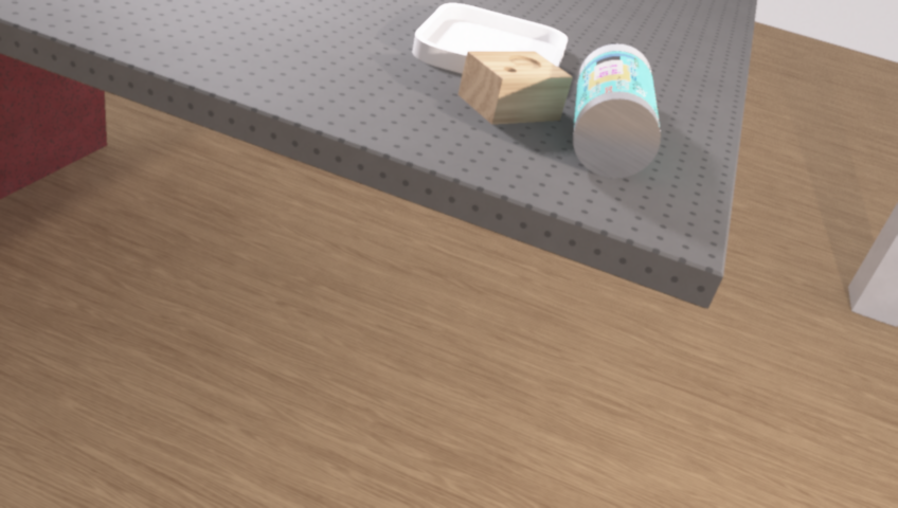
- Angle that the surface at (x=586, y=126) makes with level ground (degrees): 90°
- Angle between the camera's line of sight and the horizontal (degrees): 33°
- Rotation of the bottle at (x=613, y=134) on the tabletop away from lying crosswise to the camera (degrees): 80°
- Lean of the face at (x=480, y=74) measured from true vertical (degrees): 0°
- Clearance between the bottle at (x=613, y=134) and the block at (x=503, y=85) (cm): 0.7cm
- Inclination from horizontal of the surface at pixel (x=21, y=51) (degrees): 90°
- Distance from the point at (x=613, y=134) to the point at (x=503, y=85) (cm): 9.9cm
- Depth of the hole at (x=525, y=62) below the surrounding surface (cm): 0.3cm
